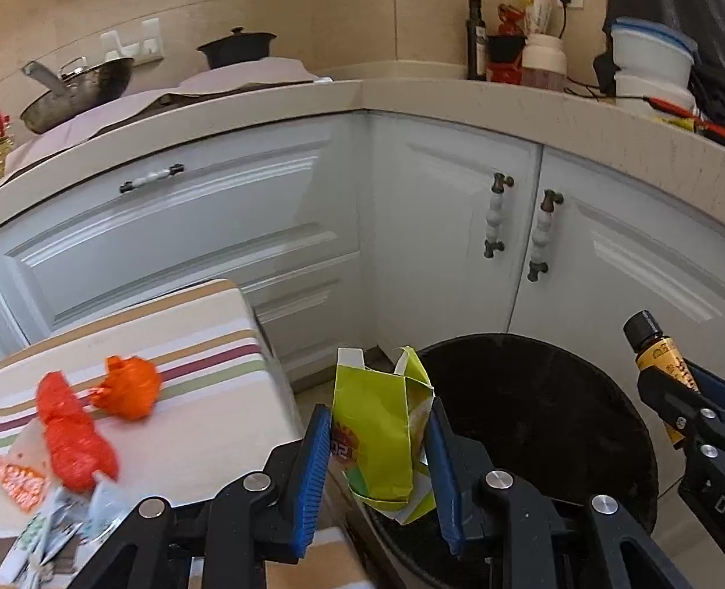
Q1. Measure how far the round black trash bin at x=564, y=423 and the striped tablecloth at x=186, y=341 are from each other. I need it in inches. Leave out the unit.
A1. 15.2

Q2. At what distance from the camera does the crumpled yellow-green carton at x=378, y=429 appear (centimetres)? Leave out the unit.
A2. 10.3

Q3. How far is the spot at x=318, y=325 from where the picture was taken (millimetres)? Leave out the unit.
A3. 858

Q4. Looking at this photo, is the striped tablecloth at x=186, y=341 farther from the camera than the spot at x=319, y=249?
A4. No.

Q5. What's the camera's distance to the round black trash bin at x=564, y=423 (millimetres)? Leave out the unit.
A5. 326

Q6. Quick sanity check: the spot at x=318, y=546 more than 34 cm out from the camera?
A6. No.

